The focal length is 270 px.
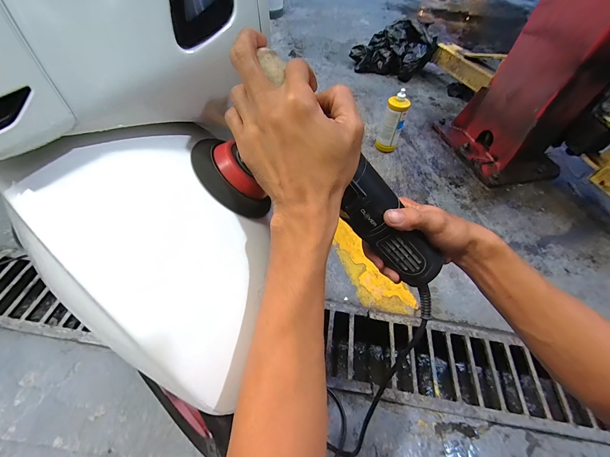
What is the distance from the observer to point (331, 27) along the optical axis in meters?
2.086

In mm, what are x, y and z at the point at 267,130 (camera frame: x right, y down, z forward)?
(-29, -76, 212)

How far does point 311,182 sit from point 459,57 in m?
1.633

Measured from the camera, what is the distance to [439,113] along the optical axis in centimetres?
138.9

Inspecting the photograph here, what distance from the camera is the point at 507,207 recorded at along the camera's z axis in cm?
102.4

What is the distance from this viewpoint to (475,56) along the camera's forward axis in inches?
52.90

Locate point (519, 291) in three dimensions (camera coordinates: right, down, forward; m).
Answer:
(0.246, 0.072, 0.315)

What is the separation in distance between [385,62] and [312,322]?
174.8 centimetres

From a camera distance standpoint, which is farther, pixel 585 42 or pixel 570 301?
pixel 585 42

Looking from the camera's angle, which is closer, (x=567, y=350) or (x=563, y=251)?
(x=567, y=350)

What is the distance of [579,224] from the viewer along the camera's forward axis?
3.335 ft

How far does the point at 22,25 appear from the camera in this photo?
0.183 meters

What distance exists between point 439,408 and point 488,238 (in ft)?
1.666

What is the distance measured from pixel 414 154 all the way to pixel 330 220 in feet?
3.577

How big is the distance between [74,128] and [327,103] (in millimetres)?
204

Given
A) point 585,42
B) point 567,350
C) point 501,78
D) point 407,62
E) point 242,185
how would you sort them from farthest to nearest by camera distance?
point 407,62 → point 501,78 → point 585,42 → point 567,350 → point 242,185

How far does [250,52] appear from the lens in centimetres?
20.1

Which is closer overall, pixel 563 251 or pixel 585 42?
pixel 585 42

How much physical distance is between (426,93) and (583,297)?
117.3cm

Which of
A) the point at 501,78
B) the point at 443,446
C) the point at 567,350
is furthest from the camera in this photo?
the point at 501,78

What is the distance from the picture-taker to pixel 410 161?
1.142 meters

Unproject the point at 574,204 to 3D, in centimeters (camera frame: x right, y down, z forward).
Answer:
(104.1, -9.1, 105.8)

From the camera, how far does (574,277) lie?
0.873 m
